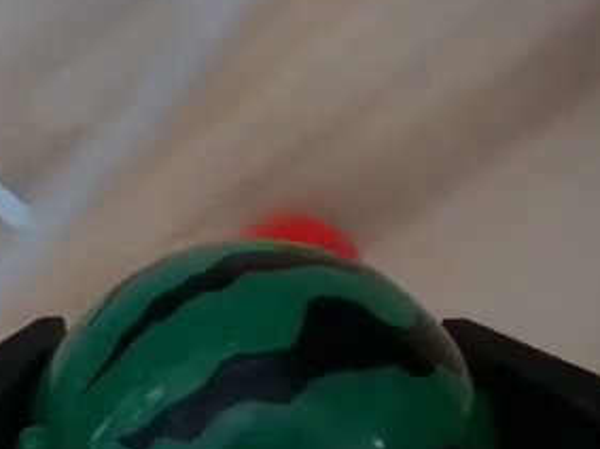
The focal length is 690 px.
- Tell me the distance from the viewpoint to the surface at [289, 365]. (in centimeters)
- approx. 7.0 centimetres
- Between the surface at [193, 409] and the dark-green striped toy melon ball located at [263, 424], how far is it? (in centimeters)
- approx. 0.7 centimetres
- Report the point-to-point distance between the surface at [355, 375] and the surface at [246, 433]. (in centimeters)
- approx. 1.2 centimetres
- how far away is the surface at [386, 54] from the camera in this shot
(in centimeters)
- approx. 28.1 centimetres
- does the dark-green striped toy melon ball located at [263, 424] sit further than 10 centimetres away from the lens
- no
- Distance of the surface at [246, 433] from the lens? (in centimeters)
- approx. 6.7 centimetres
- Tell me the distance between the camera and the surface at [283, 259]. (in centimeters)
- approx. 8.1 centimetres
